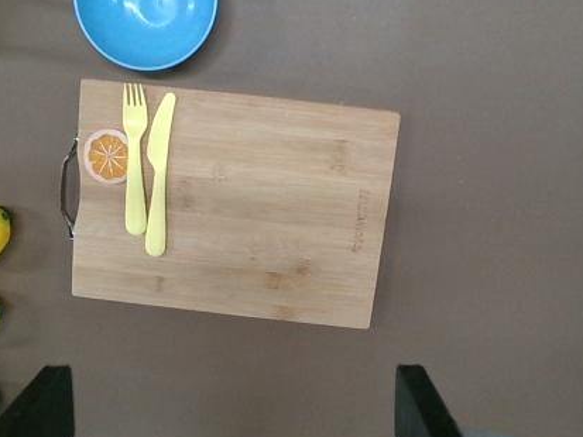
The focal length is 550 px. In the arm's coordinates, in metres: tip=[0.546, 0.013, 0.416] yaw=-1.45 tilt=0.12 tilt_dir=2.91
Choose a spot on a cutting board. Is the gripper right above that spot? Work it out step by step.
Cutting board: at (280, 182)
Spot straight below the gripper: (276, 152)
Offset right in the picture ≈ 0.003 m
Offset up in the picture ≈ -0.032 m
Picture right, in the arm's axes = (cos(yaw), sin(yaw)) = (cos(-1.45), sin(-1.45)) = (0.121, -0.993)
Picture up, in the arm's axes = (-sin(yaw), cos(yaw)) = (0.993, 0.121)
Move = offset right × picture right + offset up × picture up = 0.003 × (0.121, -0.993) + (-0.032) × (0.993, 0.121) = (-0.031, -0.007) m
Goal = tip + move = (0.546, 0.013) + (-0.031, -0.007) = (0.515, 0.006) m
Distance to move = √((-0.031)² + (-0.007)²) = 0.032 m
Lined up (within 0.02 m)? 0.032 ≥ 0.02, so no
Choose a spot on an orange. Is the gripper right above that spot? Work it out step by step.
Orange: at (106, 144)
Spot straight below the gripper: (276, 152)
Offset right in the picture ≈ -0.175 m
Offset up in the picture ≈ 0.011 m
Picture right, in the arm's axes = (cos(yaw), sin(yaw)) = (cos(-1.45), sin(-1.45)) = (0.121, -0.993)
Picture up, in the arm's axes = (-sin(yaw), cos(yaw)) = (0.993, 0.121)
Move = offset right × picture right + offset up × picture up = -0.175 × (0.121, -0.993) + 0.011 × (0.993, 0.121) = (-0.010, 0.175) m
Goal = tip + move = (0.546, 0.013) + (-0.010, 0.175) = (0.536, 0.188) m
Distance to move = √((-0.010)² + 0.175²) = 0.175 m
Lined up (within 0.02 m)? 0.175 ≥ 0.02, so no
